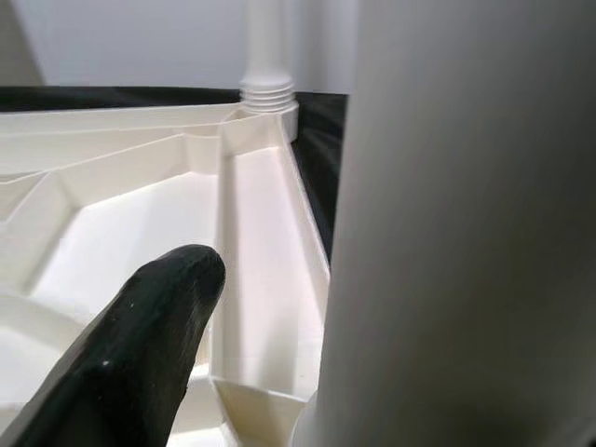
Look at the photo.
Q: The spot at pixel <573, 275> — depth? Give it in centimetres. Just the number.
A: 5.2
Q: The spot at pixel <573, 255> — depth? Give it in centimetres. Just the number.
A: 5.1
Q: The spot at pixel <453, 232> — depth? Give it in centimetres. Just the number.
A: 4.8
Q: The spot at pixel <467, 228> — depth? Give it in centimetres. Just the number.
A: 4.8
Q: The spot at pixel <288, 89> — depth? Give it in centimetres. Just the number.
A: 42.9
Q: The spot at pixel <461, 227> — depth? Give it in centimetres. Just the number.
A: 4.8
